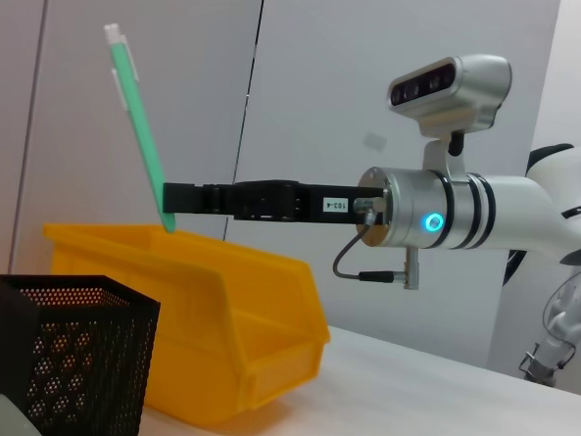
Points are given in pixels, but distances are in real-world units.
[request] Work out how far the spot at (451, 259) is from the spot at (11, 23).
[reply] They're about 23.8in apart.
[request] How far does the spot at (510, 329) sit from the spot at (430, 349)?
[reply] My estimate is 65.9in.
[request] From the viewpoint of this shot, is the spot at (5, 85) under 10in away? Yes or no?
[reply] No
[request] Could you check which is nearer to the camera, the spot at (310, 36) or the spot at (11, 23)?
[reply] The spot at (11, 23) is closest.
